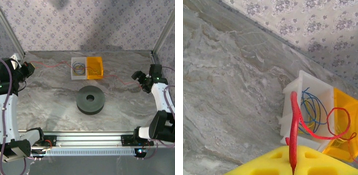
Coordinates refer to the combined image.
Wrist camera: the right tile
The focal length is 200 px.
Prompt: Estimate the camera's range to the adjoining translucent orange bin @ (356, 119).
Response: Somewhere near 56.7 centimeters.

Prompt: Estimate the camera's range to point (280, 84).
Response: Somewhere near 55.0 centimeters.

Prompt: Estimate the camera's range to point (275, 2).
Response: Somewhere near 52.8 centimeters.

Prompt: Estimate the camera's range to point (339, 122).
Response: Somewhere near 61.2 centimeters.

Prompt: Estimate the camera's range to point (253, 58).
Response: Somewhere near 53.6 centimeters.

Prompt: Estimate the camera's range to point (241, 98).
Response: Somewhere near 47.0 centimeters.

